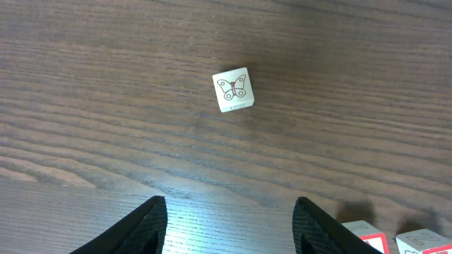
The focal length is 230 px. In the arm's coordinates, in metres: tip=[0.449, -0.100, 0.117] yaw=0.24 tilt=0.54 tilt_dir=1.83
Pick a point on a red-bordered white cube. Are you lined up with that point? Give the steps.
Red-bordered white cube: at (361, 228)
Spot straight below the gripper: (228, 173)
Error right in the image: about 0.115 m
Error up in the image: about -0.045 m
Image right, in the arm's axes = (cos(yaw), sin(yaw)) = (cos(0.24), sin(0.24)) = (0.971, 0.238)
Image up, in the arm's axes = (-sin(yaw), cos(yaw)) = (-0.238, 0.971)
Move = error right * image right + error up * image up = 0.115 * (0.971, 0.238) + (-0.045) * (-0.238, 0.971) = (0.122, -0.016) m
Target = tip + move = (0.449, -0.100) + (0.122, -0.016) = (0.571, -0.116) m
Distance to move = sqrt(0.122^2 + (-0.016)^2) = 0.123 m
Lined up (within 0.02 m)? 0.123 >= 0.02, so no
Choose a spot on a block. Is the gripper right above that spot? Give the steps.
Block: at (231, 81)
Spot straight below the gripper: (228, 173)
Error right in the image: about 0.002 m
Error up in the image: about 0.081 m
Image right, in the arm's axes = (cos(yaw), sin(yaw)) = (cos(0.24), sin(0.24)) = (0.971, 0.238)
Image up, in the arm's axes = (-sin(yaw), cos(yaw)) = (-0.238, 0.971)
Move = error right * image right + error up * image up = 0.002 * (0.971, 0.238) + 0.081 * (-0.238, 0.971) = (-0.017, 0.079) m
Target = tip + move = (0.449, -0.100) + (-0.017, 0.079) = (0.432, -0.021) m
Distance to move = sqrt((-0.017)^2 + 0.079^2) = 0.081 m
Lined up (within 0.02 m)? 0.081 >= 0.02, so no
